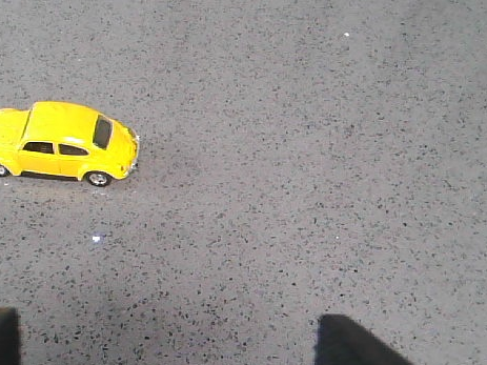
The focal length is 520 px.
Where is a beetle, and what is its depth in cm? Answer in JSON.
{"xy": [55, 143], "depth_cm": 32.6}
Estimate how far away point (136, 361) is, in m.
0.286
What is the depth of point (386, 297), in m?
0.312
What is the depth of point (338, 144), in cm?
37.5
